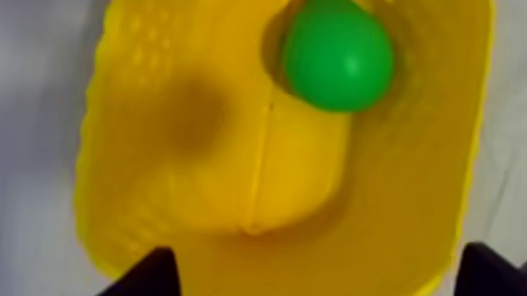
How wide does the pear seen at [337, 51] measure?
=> That'd be about 6.4 centimeters.
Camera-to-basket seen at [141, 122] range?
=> That's 26.7 centimeters.
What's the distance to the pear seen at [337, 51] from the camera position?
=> About 26.3 centimeters from the camera.
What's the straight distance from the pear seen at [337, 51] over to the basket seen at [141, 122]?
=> 11.8 centimeters
